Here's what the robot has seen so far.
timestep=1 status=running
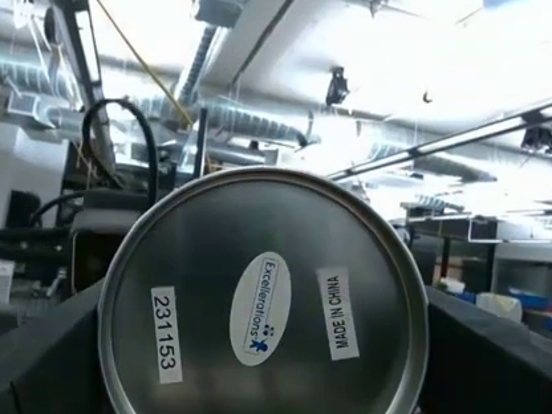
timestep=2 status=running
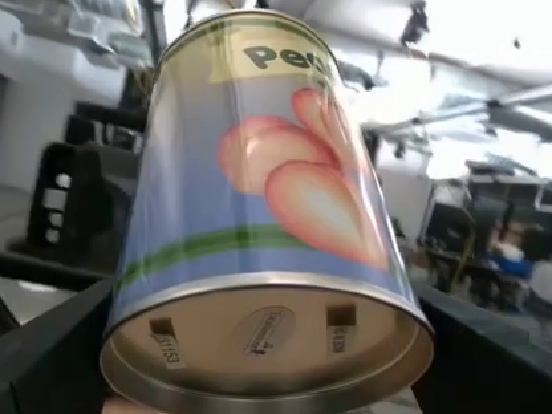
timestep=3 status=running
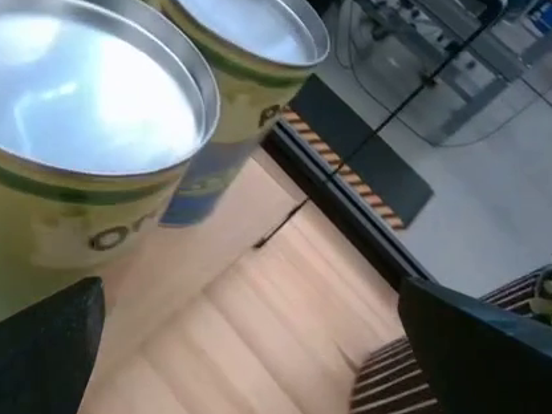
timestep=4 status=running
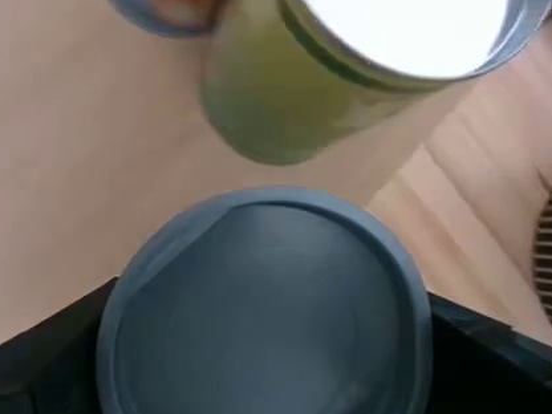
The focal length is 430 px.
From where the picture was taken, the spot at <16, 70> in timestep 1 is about 4.09 m away.
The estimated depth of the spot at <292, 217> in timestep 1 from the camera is 0.09 m.
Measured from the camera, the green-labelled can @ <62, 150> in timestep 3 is 0.09 m away.
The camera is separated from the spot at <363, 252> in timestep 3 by 0.33 m.
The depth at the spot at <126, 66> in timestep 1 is 4.27 m.
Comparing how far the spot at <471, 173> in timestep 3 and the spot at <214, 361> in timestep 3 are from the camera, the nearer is the spot at <214, 361> in timestep 3.
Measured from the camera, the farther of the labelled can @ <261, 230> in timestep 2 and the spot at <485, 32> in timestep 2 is the spot at <485, 32> in timestep 2.
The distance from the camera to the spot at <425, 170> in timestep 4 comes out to 0.26 m.
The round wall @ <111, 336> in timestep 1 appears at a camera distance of 0.08 m.
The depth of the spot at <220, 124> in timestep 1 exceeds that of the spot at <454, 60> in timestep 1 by 1.05 m.
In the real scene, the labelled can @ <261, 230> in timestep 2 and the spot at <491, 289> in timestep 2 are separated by 5.67 m, point to point.
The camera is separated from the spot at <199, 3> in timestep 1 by 3.16 m.
